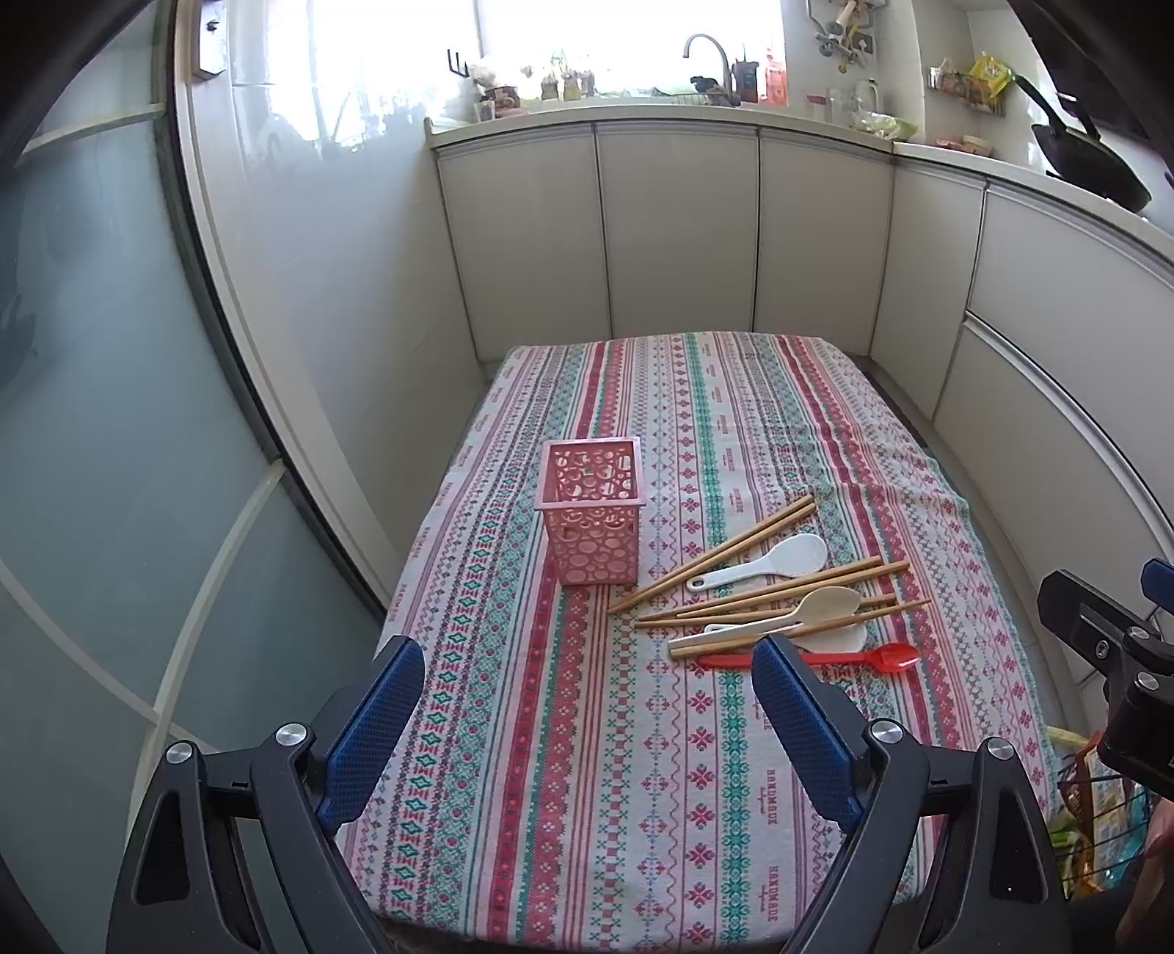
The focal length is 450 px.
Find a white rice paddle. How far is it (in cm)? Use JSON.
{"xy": [764, 562], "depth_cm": 38.5}
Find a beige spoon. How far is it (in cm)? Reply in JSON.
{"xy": [800, 613], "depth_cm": 32.9}
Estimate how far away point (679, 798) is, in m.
0.256
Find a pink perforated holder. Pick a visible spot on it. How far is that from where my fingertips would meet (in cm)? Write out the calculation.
Where the fingertips would meet: pixel (589, 633), depth ≈ 13.1 cm
Pink perforated holder: pixel (593, 518), depth ≈ 32.5 cm
Ahead = object depth - fingertip depth = 32.5 - 13.1 = 19.4 cm
Right of the fingertips ≈ 0.3 cm
Down from the fingertips ≈ -3.3 cm
Total distance = √(ahead² + right² + down²) = √(19.4² + 0.3² + (-3.3)²) = 19.7 cm
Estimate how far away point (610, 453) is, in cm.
36.6
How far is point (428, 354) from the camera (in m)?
0.941
